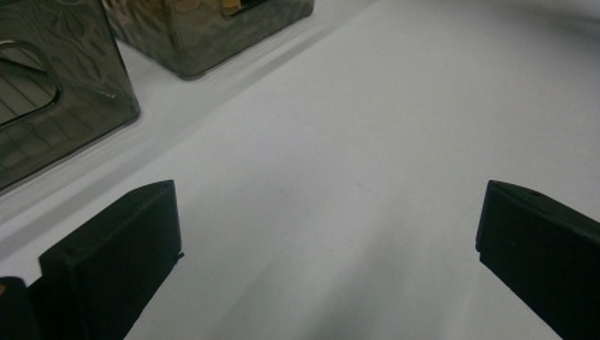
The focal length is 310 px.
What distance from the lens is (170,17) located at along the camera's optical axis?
17.5 centimetres

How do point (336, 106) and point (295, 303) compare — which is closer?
point (295, 303)

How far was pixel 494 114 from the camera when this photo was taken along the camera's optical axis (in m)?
0.218

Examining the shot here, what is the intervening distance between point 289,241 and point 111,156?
0.350 feet

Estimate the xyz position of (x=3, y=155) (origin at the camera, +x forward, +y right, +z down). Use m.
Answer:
(0.135, -0.131, -0.007)

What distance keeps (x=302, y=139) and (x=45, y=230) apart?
0.133 m

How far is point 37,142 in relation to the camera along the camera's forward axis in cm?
14.3

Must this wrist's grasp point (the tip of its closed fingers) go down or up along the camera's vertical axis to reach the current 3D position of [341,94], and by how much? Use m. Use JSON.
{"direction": "up", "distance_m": 0.061}

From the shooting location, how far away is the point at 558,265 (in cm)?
6.3

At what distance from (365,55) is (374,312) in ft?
0.641

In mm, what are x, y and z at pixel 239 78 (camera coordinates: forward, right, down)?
(215, -42, -64)

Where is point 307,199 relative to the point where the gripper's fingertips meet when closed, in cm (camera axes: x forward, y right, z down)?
(4.6, -0.6, 0.7)

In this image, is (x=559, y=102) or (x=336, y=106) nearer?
(x=336, y=106)

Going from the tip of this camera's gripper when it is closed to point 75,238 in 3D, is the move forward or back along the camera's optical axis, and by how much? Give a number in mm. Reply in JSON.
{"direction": "back", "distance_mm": 54}

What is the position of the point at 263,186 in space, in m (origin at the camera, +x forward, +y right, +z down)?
(0.162, -0.019, 0.008)

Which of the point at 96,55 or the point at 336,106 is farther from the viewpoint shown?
the point at 336,106

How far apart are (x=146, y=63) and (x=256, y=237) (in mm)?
156

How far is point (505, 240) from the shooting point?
0.076 meters

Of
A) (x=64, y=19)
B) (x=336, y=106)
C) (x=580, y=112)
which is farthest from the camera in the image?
(x=580, y=112)

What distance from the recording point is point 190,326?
11.9cm

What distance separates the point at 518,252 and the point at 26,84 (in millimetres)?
184

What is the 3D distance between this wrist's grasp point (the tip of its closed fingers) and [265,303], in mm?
55

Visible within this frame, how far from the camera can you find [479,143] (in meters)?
0.197

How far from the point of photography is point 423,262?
144 millimetres

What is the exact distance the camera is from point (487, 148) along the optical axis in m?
0.196

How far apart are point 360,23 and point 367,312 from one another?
249 millimetres

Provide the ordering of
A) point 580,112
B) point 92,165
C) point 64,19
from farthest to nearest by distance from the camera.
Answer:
point 580,112 > point 92,165 > point 64,19
